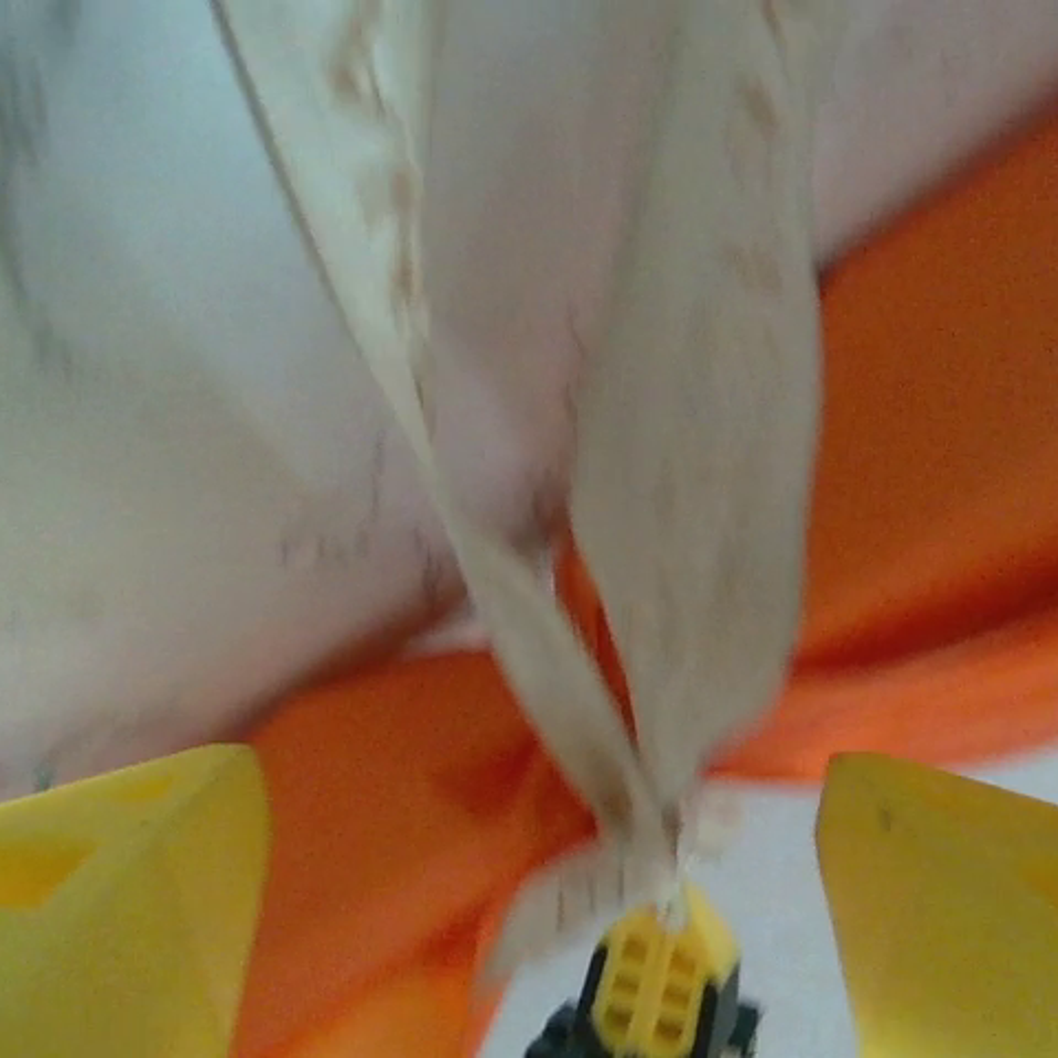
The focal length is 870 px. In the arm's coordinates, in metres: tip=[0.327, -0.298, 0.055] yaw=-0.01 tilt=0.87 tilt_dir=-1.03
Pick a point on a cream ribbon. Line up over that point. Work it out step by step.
Cream ribbon: pixel (329, 60)
Going straight down, the gripper lands at: (359, 477)
Error right in the image: about 0.010 m, after correcting for the viewing angle (in raw pixels, the point is left of the landing spot)
Error up in the image: about 0.056 m
Image right, in the arm's axes = (cos(yaw), sin(yaw)) = (cos(-0.01), sin(-0.01)) = (1.000, -0.010)
Image up, in the arm's axes = (-sin(yaw), cos(yaw)) = (0.010, 1.000)
Move = error right * image right + error up * image up = 0.010 * (1.000, -0.010) + 0.056 * (0.010, 1.000) = (0.011, 0.056) m
Target = tip + move = (0.327, -0.298) + (0.011, 0.056) = (0.338, -0.242) m
Length of the move = sqrt(0.011^2 + 0.056^2) = 0.057 m
Lined up before the move (within 0.02 m)? 0.057 >= 0.02, so no
